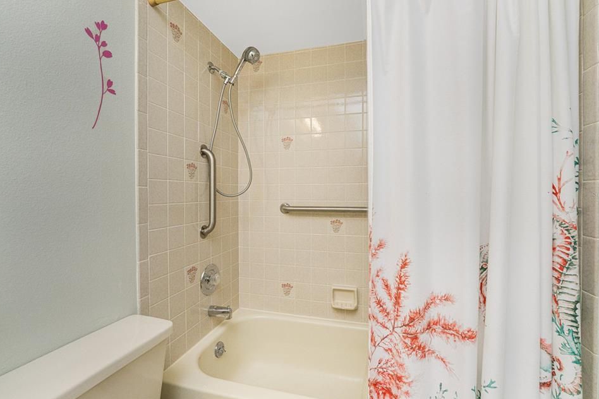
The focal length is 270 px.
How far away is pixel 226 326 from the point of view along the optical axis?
5.15 feet

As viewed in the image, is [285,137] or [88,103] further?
[285,137]

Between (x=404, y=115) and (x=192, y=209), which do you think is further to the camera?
(x=192, y=209)

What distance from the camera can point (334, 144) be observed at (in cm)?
162

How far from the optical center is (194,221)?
134 centimetres

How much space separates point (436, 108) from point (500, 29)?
0.77 ft

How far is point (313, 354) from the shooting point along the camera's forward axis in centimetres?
161

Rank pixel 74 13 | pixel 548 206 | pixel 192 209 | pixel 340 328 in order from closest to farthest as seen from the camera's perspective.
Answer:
pixel 548 206, pixel 74 13, pixel 192 209, pixel 340 328

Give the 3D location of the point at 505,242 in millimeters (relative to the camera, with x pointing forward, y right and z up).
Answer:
(640, 491, -103)

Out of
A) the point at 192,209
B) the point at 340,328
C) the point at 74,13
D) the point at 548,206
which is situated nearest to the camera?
the point at 548,206

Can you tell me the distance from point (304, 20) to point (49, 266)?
4.77 ft

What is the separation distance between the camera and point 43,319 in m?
0.72

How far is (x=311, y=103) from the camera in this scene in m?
1.66

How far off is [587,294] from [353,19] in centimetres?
142

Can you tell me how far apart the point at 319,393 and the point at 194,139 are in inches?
58.4

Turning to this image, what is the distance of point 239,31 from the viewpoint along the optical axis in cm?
147

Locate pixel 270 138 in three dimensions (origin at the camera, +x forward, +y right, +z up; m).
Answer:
(1.73, -0.18, 0.39)

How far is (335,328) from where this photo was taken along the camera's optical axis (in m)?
1.58

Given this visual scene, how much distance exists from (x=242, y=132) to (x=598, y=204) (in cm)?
165

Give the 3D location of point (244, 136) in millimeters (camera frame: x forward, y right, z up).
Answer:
(1780, -359, 420)

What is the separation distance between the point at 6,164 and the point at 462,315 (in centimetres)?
114

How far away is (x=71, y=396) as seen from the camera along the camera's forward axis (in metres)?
0.62

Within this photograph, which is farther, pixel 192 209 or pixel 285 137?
pixel 285 137
